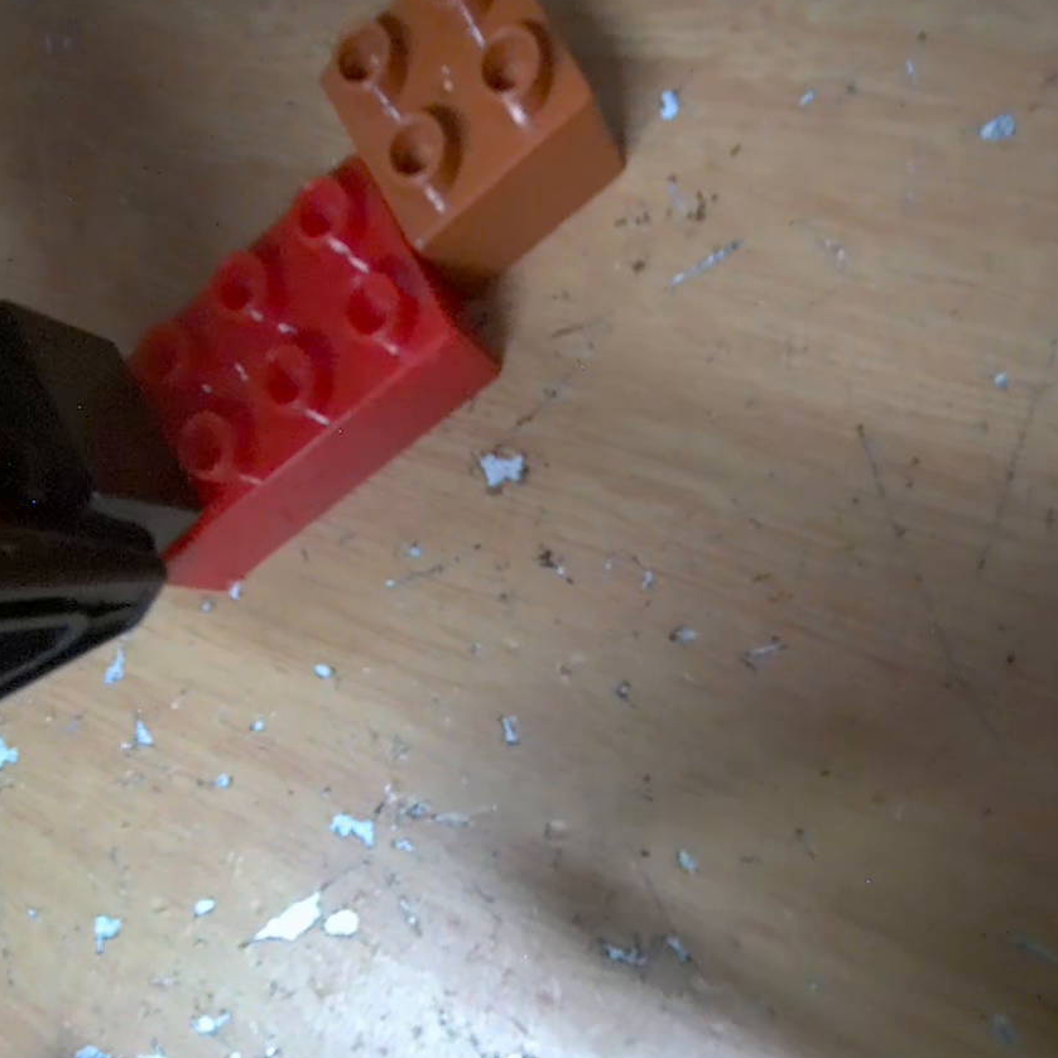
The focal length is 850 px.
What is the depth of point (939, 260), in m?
0.118
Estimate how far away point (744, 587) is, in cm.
12.6
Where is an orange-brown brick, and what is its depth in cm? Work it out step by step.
Pixel: (453, 83)
Edge pixels: (370, 170), (567, 49)
Size in the image = √((567 - 370)² + (170 - 49)²) = 231 px
Actual size ≈ 3.1 cm
Depth = focal length × actual size / size in the image = 850 × 3.1 / 231 = 11.4 cm
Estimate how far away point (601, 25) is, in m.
0.133
